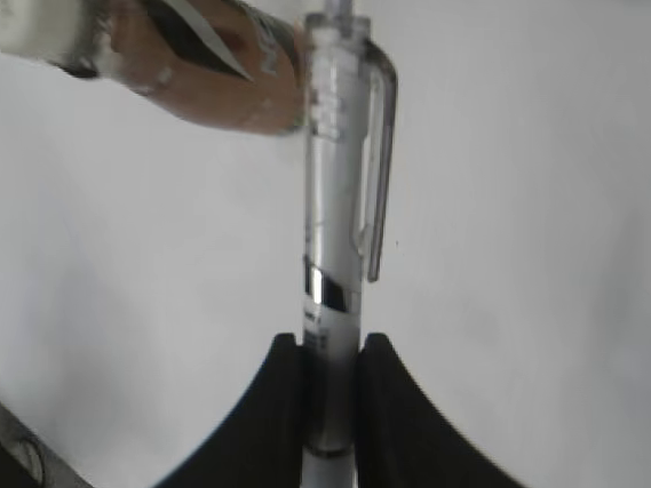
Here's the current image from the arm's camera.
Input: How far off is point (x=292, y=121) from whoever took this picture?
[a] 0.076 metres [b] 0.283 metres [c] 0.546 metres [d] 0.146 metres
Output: [b]
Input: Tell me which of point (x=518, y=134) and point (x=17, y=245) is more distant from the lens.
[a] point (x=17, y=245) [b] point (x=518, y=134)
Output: [a]
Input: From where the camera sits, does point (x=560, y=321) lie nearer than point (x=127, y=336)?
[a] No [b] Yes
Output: [b]
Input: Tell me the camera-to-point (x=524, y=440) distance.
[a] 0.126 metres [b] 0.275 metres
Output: [b]
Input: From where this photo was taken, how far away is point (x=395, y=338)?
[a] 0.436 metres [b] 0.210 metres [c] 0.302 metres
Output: [c]
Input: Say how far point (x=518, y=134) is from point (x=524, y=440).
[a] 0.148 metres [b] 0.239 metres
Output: [a]
